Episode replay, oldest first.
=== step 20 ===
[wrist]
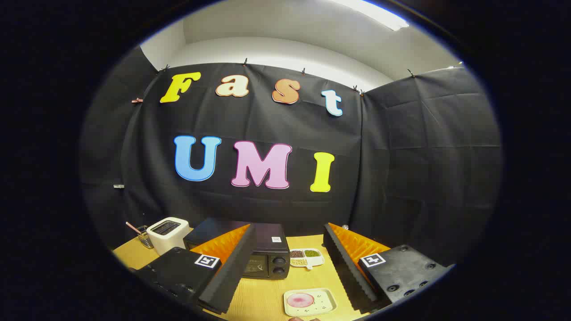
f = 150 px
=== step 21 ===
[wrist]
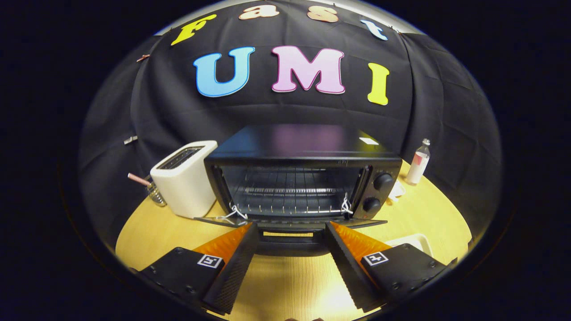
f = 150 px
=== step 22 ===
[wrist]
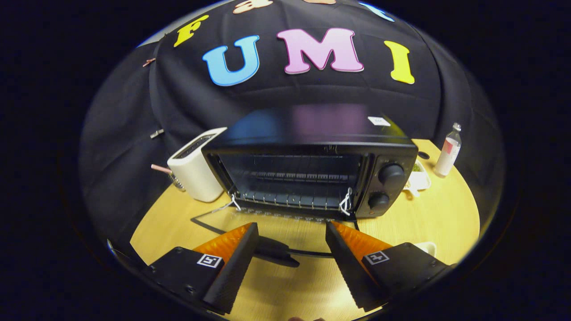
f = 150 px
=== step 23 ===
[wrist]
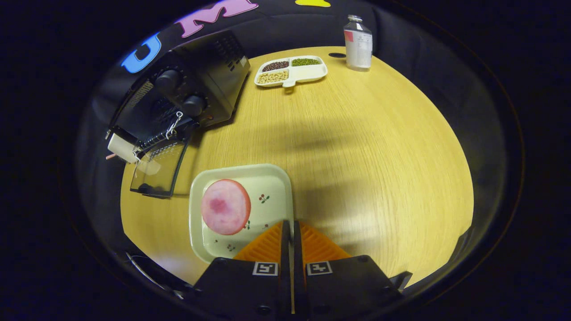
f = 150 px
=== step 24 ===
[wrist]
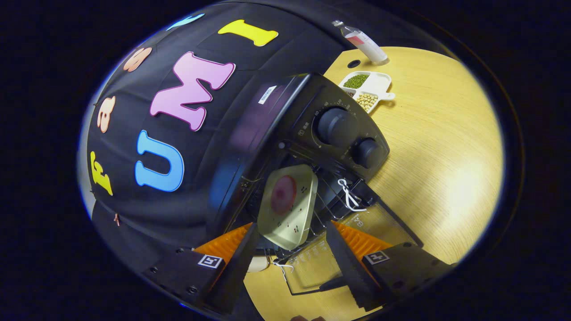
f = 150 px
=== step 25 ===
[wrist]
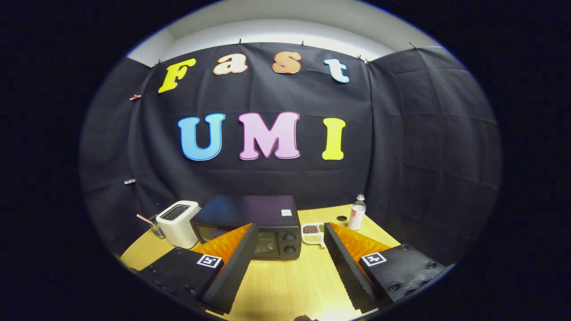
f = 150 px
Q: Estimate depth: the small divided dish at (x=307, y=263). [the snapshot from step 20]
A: 47.7 cm.
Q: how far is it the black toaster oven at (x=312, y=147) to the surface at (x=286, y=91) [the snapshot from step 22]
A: 54.3 cm.
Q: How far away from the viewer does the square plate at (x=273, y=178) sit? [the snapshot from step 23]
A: 17.8 cm.
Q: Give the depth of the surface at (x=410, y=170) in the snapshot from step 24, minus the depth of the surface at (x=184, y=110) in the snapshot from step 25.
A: -52.3 cm.
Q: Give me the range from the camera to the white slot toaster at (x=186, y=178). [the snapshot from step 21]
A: 25.0 cm.
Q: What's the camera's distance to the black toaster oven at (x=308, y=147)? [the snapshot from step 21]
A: 23.5 cm.
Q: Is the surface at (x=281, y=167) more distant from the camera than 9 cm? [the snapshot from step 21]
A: Yes.
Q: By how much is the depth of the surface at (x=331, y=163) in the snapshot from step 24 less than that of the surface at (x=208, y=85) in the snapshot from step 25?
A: 55.5 cm.
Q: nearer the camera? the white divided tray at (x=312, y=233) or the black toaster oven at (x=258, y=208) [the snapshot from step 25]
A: The black toaster oven.
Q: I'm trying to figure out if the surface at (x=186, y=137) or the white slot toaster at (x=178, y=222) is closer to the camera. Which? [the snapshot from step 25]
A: The white slot toaster at (x=178, y=222).
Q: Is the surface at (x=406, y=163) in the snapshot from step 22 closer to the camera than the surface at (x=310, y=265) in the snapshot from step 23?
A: No.
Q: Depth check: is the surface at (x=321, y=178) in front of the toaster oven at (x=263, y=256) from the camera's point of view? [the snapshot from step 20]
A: No.
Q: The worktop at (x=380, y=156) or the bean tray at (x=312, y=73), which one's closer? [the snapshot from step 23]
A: The worktop.
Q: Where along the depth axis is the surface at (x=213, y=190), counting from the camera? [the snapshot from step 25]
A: 81.2 cm.
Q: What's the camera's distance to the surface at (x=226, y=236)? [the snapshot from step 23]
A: 15.7 cm.
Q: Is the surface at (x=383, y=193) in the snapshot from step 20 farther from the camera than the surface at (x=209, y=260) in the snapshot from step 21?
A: Yes.
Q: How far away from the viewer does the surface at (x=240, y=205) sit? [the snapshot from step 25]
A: 46.0 cm.
